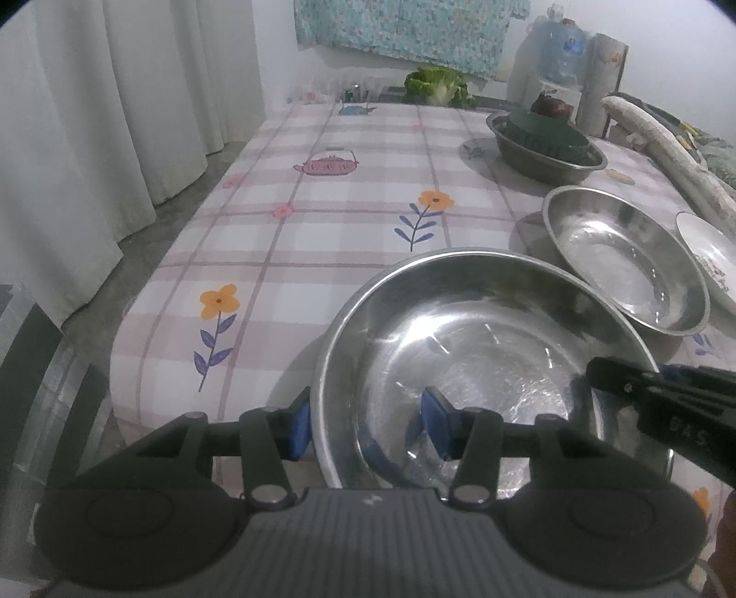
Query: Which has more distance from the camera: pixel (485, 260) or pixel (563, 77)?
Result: Pixel (563, 77).
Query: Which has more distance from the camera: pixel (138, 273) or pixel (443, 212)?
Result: Pixel (138, 273).
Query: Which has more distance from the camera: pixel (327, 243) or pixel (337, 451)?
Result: Pixel (327, 243).
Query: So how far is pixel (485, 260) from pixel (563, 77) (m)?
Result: 2.03 m.
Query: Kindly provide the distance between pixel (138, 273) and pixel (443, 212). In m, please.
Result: 1.07 m.
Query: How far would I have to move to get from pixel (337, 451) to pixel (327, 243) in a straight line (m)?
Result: 0.19 m.
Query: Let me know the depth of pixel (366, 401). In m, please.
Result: 0.16 m.
